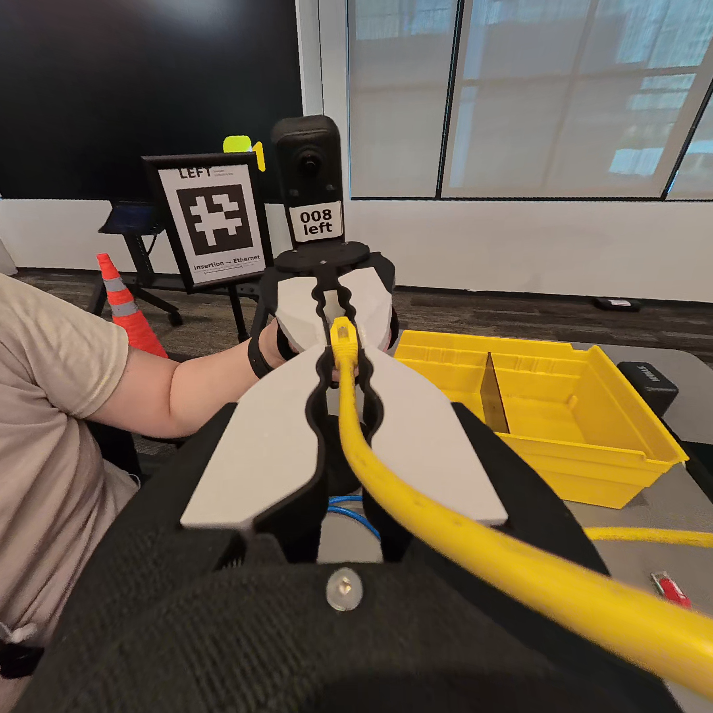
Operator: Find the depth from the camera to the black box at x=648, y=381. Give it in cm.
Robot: Approximately 47.0 centimeters.
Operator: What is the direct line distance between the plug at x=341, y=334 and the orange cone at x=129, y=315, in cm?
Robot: It comes to 185.2 centimeters.
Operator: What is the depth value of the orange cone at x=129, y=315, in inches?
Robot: Close to 62.8 inches.
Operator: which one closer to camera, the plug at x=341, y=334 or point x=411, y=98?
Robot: That's the plug at x=341, y=334.
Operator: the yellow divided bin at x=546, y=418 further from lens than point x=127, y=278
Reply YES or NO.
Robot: NO
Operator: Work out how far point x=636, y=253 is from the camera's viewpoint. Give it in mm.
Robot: Roughly 2500 millimeters from the viewpoint.
